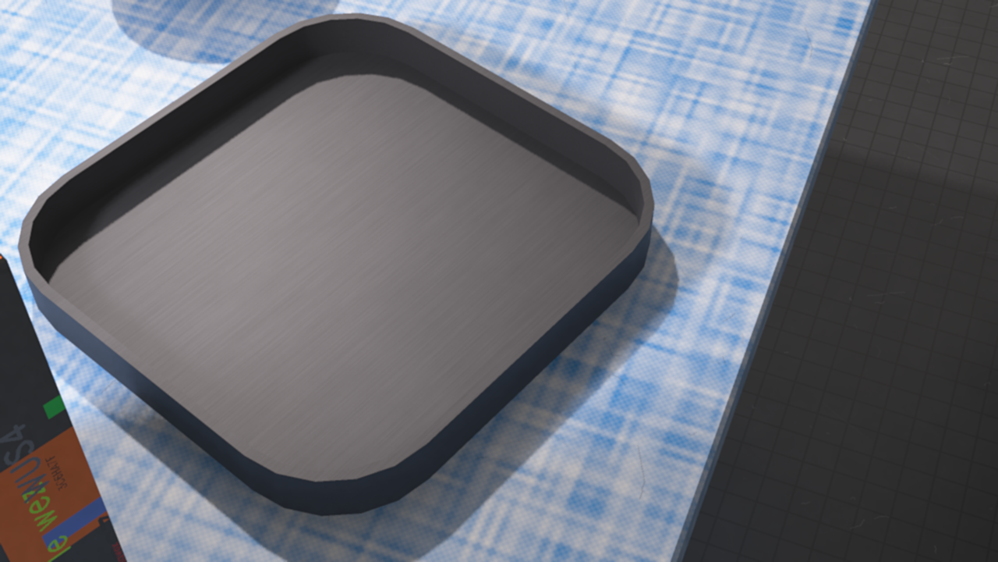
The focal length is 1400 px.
depth diff the point at (x=982, y=126) - the point at (x=122, y=556): 110.4 cm
farther target (the tray near (x=338, y=257), the point at (x=884, y=183)): the point at (x=884, y=183)
sensor-to-point at (x=725, y=339) distance: 57.9 cm
spatial distance the point at (x=122, y=556) to the point at (x=90, y=448): 11.1 cm
nearer the camera, the point at (x=582, y=198) or the point at (x=90, y=448): the point at (x=90, y=448)
depth to the point at (x=650, y=98): 67.6 cm
real distance the tray near (x=338, y=257) to the point at (x=582, y=198): 11.3 cm
measured distance the point at (x=650, y=98) to the point at (x=982, y=126): 99.0 cm
